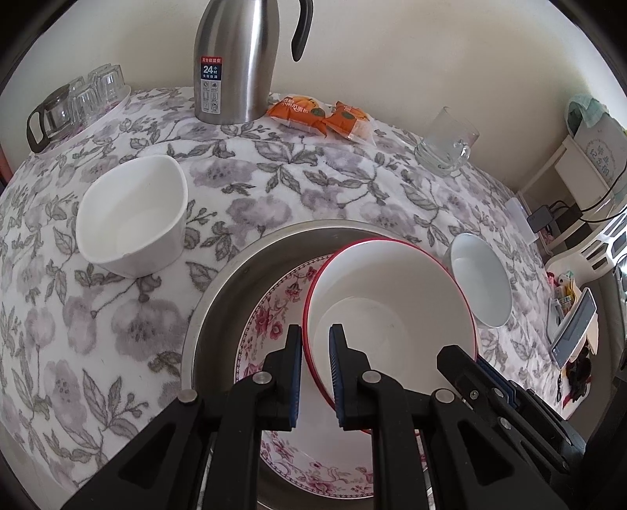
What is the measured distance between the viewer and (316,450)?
12.9 centimetres

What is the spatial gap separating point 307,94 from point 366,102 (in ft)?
0.424

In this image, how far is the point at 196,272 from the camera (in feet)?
0.662

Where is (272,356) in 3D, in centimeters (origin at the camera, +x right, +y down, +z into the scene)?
(-1.6, 3.6, 9.4)

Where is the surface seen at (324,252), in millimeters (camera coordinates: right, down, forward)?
(9, -13, 180)

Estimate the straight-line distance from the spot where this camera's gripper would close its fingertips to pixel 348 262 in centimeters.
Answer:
4.6

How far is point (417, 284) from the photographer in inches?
6.16

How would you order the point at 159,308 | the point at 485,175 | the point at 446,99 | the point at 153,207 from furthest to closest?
the point at 485,175 → the point at 446,99 → the point at 153,207 → the point at 159,308

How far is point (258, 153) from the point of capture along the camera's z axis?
279 millimetres

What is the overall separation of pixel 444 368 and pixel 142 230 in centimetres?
28.9

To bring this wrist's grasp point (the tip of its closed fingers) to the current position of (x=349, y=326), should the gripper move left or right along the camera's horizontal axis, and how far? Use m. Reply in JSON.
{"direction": "right", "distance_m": 0.027}

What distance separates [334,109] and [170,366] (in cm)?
41.5

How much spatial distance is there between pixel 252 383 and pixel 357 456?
0.395ft

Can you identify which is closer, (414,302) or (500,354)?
(414,302)

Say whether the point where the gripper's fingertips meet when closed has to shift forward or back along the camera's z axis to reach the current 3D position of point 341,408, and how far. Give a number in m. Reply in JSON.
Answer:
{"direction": "back", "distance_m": 0.062}

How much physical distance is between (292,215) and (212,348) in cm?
16.7

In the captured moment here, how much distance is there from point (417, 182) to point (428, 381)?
0.992 ft

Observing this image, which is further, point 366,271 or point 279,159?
point 279,159

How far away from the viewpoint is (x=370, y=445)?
13.8cm

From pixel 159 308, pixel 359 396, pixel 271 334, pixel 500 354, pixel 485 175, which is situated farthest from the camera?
pixel 485 175

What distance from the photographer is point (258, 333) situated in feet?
0.476

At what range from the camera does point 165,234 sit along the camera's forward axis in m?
0.148

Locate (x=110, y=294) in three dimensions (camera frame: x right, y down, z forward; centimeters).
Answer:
(-19.2, 2.4, 16.8)

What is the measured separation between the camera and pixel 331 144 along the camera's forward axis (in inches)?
12.83

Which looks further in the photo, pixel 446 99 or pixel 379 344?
pixel 446 99

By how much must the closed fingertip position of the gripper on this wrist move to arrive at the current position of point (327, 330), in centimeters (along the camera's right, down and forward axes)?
(1.0, 0.8, 3.7)

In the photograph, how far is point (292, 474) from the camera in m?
0.104
